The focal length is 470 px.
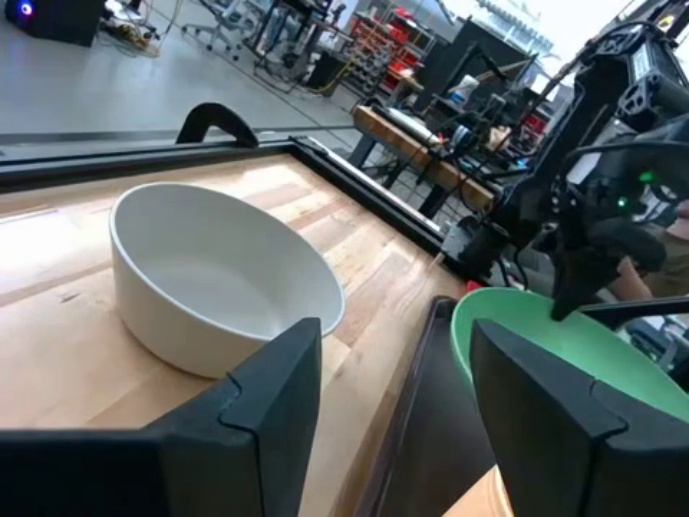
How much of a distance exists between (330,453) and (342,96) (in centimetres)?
527.0

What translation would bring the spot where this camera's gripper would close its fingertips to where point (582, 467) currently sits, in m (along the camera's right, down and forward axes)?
(0.018, 0.008, -0.048)

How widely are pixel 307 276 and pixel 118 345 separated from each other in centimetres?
15.0

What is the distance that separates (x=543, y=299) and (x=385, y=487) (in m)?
0.289

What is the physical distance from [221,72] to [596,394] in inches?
207.60

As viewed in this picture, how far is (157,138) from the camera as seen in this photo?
2.873 metres

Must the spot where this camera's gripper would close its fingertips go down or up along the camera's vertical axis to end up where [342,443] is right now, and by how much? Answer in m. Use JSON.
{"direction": "down", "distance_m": 0.110}

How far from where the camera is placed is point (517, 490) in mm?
81

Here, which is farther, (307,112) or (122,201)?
(307,112)

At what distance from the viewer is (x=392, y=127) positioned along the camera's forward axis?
6.215 ft

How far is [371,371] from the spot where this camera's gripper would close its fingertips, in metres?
0.316

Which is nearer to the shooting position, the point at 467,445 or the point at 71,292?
the point at 71,292

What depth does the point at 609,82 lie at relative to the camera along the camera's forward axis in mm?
668

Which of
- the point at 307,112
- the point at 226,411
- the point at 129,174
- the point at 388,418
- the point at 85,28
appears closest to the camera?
the point at 226,411

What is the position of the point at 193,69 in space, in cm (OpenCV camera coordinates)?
(-142.0, -177.6, 441.9)

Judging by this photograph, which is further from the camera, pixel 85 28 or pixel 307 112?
pixel 307 112

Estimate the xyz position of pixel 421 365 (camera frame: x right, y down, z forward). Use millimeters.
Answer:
(74, 103, 443)

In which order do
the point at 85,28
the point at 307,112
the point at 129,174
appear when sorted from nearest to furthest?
the point at 129,174 → the point at 85,28 → the point at 307,112

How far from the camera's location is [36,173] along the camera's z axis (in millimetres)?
371

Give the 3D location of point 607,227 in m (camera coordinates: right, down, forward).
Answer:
(0.242, -0.028, 0.416)

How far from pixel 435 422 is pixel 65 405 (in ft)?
0.913

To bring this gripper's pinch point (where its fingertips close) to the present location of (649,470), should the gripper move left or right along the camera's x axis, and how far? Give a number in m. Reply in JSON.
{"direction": "right", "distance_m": 0.019}

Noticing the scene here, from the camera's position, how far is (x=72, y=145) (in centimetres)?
231.0

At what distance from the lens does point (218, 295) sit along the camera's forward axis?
384mm

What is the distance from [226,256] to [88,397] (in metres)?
0.167

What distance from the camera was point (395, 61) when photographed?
4689mm

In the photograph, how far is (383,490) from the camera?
30.4 cm
